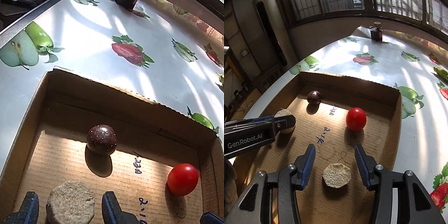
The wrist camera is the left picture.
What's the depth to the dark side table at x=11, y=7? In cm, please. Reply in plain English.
The distance from the camera to the dark side table at x=11, y=7 is 81cm.
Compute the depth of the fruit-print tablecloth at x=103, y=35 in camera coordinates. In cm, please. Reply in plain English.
From the viewpoint of this photo, the fruit-print tablecloth at x=103, y=35 is 32cm away.
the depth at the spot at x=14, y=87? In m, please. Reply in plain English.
In this image, the depth of the spot at x=14, y=87 is roughly 0.17m.
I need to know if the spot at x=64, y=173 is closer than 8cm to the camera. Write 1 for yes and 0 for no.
0
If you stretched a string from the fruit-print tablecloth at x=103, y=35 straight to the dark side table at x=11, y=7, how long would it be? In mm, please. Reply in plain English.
Taking depth into account, the fruit-print tablecloth at x=103, y=35 and the dark side table at x=11, y=7 are 805mm apart.
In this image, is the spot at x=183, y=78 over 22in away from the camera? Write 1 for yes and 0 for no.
0
